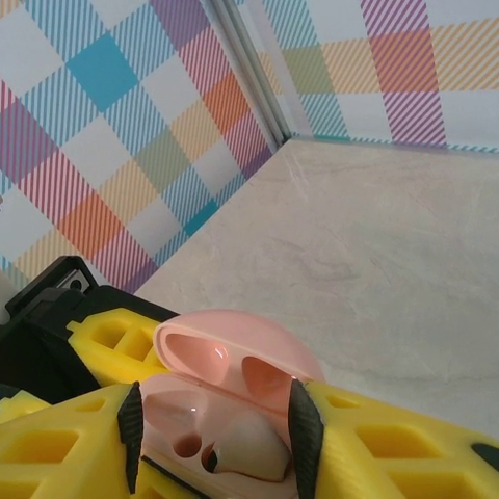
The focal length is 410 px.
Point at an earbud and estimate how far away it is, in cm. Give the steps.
Position in the image: (248, 449)
Opposite edges: (217, 439), (288, 450)
Size in the image = √((288 - 217)² + (450 - 439)²) = 72 px
True size ≈ 1.6 cm
Distance from the camera = focal length × true size / size in the image = 410 × 1.6 / 72 = 9.1 cm
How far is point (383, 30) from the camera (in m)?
0.547
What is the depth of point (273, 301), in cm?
54.1
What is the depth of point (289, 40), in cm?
67.5
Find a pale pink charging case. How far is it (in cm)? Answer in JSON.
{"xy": [235, 363], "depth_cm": 9.9}
